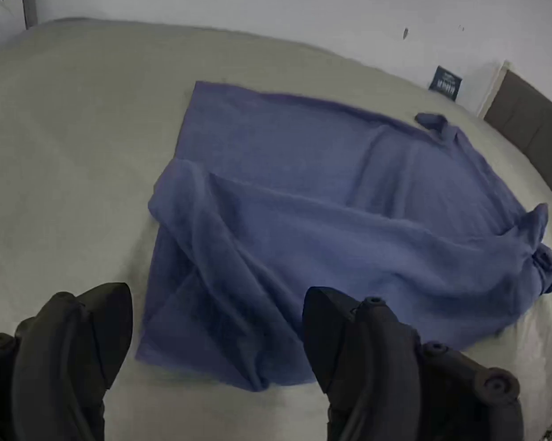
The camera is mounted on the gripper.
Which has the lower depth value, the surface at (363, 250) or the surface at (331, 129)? the surface at (363, 250)
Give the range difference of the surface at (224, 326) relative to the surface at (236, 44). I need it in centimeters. about -40.8 cm
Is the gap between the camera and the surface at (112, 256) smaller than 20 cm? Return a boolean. true
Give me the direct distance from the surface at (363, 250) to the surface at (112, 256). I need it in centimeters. about 17.9 cm
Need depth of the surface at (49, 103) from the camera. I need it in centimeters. about 20.8 cm
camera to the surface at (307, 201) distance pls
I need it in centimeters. about 19.4 cm
